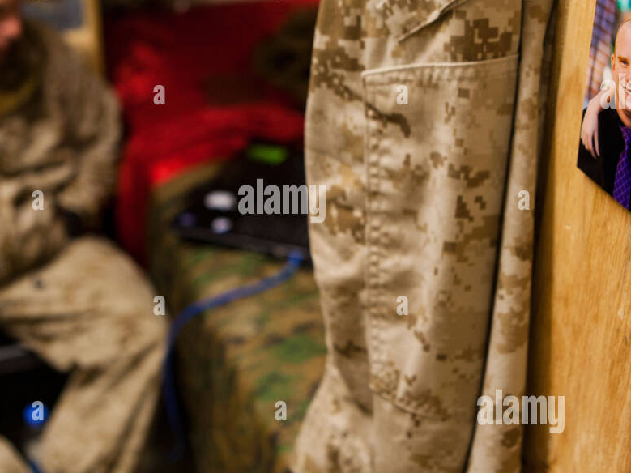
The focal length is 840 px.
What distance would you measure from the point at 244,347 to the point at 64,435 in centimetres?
46

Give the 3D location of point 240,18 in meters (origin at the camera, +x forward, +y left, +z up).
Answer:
(2.60, 0.23, 0.67)

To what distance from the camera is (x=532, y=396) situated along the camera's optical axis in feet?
2.80

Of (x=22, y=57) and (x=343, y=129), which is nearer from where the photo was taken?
(x=343, y=129)

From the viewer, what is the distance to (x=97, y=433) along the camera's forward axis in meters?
1.62

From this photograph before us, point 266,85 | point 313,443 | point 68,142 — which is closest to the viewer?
point 313,443

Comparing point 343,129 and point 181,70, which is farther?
point 181,70

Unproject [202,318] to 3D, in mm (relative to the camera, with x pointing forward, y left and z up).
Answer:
(1566, 212, -154)

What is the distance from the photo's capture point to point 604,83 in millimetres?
661

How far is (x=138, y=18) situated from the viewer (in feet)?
8.20

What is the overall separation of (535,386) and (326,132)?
1.08 feet

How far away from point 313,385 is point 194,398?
44 centimetres

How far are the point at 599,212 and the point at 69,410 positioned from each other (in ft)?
4.07

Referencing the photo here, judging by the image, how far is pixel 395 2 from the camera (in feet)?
2.42

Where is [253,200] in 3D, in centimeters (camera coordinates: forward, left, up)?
(176, 13, 8)

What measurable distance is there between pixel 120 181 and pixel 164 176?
156 mm

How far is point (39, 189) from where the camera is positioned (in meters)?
1.76

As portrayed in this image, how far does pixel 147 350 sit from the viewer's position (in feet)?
5.64

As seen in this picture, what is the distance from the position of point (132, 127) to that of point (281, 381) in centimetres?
103

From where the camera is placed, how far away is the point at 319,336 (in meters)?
1.44

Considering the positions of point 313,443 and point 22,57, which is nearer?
point 313,443

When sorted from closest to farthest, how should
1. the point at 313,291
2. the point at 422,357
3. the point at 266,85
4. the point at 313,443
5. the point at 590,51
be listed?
the point at 590,51 < the point at 422,357 < the point at 313,443 < the point at 313,291 < the point at 266,85

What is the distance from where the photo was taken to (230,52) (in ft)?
7.98
